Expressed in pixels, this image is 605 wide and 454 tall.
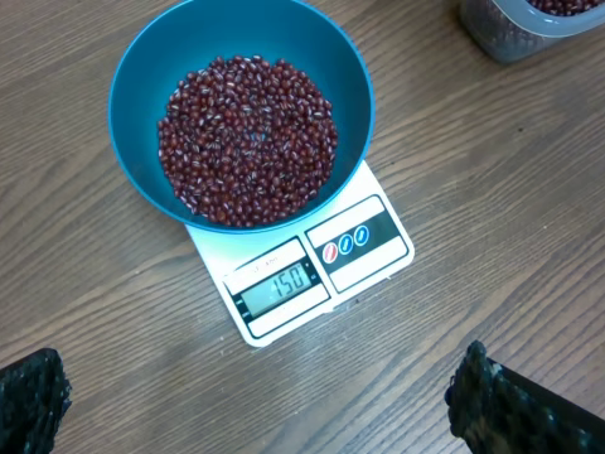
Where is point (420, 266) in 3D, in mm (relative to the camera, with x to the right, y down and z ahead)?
(97, 33, 349)

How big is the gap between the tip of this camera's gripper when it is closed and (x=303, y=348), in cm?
24.0

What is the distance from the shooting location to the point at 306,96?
314mm

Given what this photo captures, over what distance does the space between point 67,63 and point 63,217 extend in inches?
5.84

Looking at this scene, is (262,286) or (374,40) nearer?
(262,286)

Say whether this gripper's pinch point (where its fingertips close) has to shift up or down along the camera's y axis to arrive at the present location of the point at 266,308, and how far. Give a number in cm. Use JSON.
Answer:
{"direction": "down", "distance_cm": 2.9}

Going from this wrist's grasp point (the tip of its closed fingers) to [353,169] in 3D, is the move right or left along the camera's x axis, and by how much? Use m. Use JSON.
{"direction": "right", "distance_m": 0.040}

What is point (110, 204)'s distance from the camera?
1.104 ft

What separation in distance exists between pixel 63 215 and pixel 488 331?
36.5cm

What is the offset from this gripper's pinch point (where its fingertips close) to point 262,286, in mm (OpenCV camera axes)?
(-22, 12, 222)

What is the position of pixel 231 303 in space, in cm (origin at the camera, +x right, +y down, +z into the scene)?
(-5.5, 5.9, 31.2)

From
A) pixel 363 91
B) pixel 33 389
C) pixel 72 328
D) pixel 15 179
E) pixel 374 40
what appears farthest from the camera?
pixel 374 40

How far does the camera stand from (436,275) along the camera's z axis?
1.143 feet

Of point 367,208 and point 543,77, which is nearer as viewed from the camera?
point 367,208

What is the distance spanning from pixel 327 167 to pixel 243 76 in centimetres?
9.7

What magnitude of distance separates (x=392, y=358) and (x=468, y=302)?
0.258 ft

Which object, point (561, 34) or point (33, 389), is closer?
point (33, 389)

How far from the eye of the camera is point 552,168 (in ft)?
1.245

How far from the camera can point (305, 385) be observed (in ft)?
1.050

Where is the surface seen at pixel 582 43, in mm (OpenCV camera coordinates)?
(265, -174, 410)

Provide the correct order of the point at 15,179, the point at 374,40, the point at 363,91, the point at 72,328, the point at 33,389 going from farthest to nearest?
1. the point at 374,40
2. the point at 15,179
3. the point at 72,328
4. the point at 363,91
5. the point at 33,389

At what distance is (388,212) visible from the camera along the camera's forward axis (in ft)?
1.107

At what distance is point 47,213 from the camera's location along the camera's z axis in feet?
1.081

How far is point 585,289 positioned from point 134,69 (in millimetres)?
392

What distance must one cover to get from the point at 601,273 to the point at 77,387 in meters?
0.437

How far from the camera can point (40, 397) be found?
3.22 inches

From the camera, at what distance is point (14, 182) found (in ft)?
1.091
